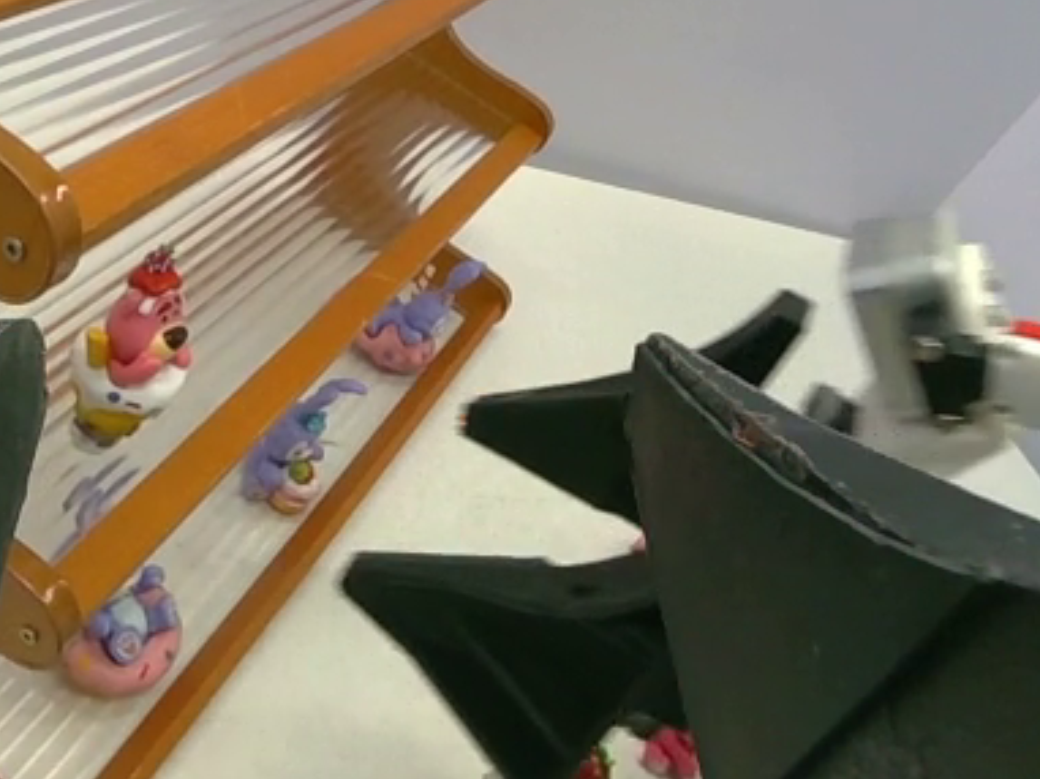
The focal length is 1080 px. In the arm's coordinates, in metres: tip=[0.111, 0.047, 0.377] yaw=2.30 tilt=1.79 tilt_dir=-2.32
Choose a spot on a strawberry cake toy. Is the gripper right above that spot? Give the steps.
Strawberry cake toy: at (134, 355)
Spot straight below the gripper: below the image
Offset right in the image ≈ -0.012 m
Offset up in the image ≈ 0.147 m
Image right, in the arm's axes = (cos(yaw), sin(yaw)) = (cos(2.30), sin(2.30)) = (-0.666, 0.746)
Image up, in the arm's axes = (-sin(yaw), cos(yaw)) = (-0.746, -0.666)
Move = offset right × image right + offset up × image up = -0.012 × (-0.666, 0.746) + 0.147 × (-0.746, -0.666) = (-0.102, -0.107) m
Goal = tip + move = (0.111, 0.047) + (-0.102, -0.107) = (0.009, -0.060) m
Distance to move = √((-0.102)² + (-0.107)²) = 0.148 m
Lined up (within 0.02 m)? 0.148 ≥ 0.02, so no
